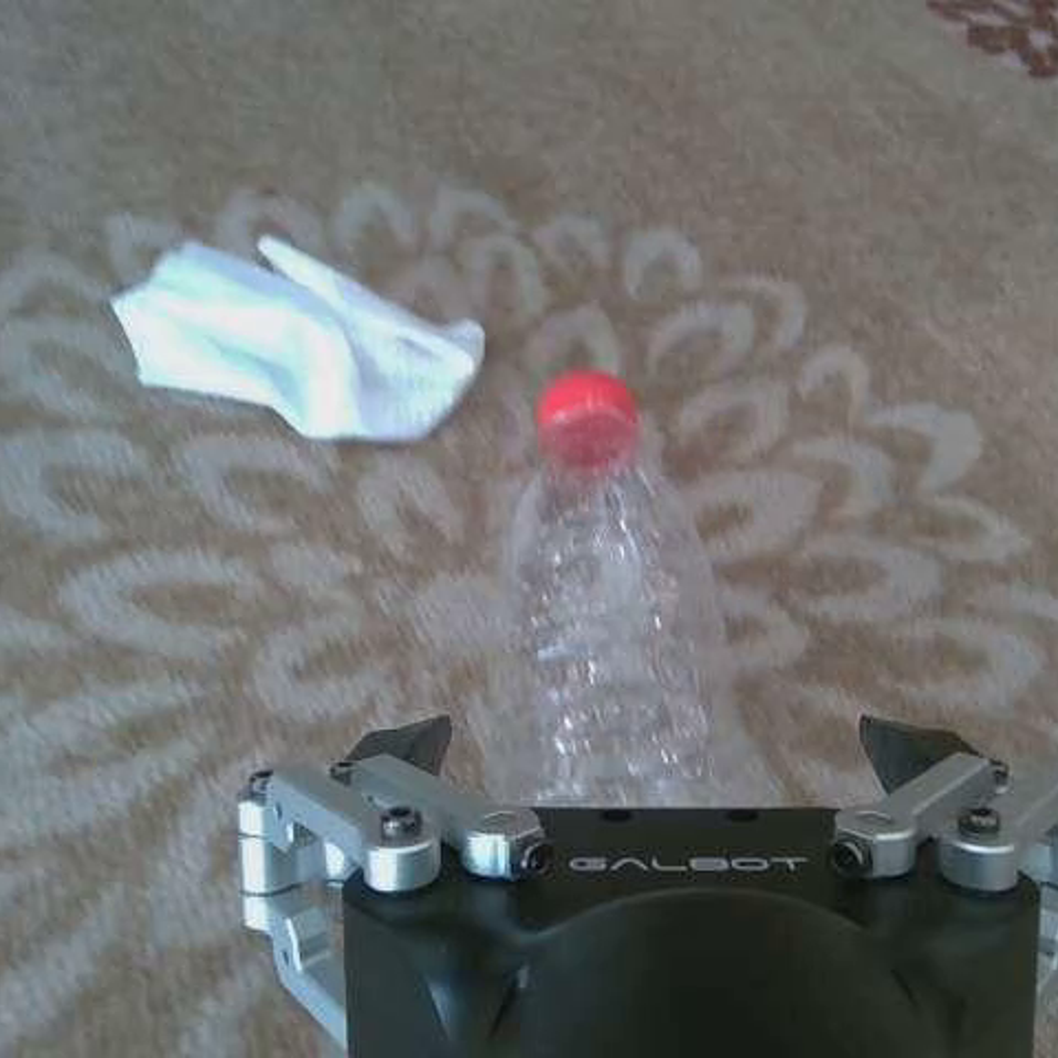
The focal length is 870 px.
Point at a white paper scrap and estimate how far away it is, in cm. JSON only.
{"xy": [298, 355], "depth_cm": 28.3}
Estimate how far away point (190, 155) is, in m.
0.36
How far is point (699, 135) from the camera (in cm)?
45.2
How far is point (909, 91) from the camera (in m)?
0.53
